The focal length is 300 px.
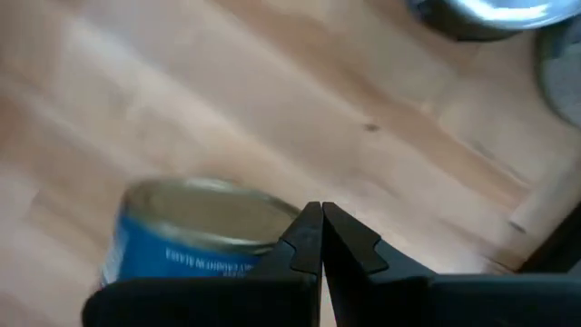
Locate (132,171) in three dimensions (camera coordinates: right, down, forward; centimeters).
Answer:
(-9.2, 0.4, 16.5)

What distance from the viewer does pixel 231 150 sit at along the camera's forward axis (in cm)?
16.2

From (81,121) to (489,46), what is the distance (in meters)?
0.221

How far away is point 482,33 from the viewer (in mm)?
139

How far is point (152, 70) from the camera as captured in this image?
0.155 meters

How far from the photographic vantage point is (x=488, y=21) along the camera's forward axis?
0.405ft

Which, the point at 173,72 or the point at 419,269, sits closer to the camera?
the point at 419,269

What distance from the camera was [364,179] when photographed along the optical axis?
0.164 meters

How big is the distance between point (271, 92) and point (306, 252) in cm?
10.7

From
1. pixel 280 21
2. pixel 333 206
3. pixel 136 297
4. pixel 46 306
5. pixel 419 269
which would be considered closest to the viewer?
pixel 136 297

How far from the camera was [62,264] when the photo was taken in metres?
0.176

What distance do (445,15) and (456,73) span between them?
2.9 centimetres

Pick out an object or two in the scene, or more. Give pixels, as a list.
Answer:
- blue-labelled tin (185, 238)

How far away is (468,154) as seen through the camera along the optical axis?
160 millimetres

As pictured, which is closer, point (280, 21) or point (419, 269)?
point (419, 269)

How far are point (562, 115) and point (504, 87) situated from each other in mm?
34

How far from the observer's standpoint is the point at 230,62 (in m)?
0.154

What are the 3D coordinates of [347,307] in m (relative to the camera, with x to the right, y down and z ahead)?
(0.013, 0.035, 0.072)
